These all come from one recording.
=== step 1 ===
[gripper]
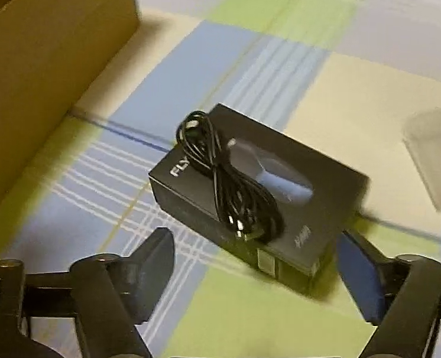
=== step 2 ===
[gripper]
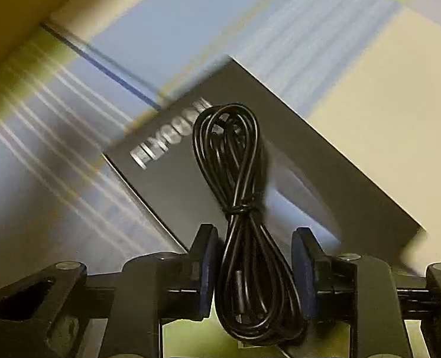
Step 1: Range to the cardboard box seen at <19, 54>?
30.8 centimeters.

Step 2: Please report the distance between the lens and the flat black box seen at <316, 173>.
18.2 centimeters.

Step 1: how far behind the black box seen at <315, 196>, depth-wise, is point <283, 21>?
18.3 centimeters.

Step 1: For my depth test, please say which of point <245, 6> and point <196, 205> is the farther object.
Point <245, 6>.

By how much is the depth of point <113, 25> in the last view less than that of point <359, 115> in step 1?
9.1 centimeters.

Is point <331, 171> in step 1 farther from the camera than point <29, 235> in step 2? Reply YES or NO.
YES.

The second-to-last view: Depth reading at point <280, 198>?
27.3 centimeters.

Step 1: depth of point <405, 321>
7.0 centimeters.

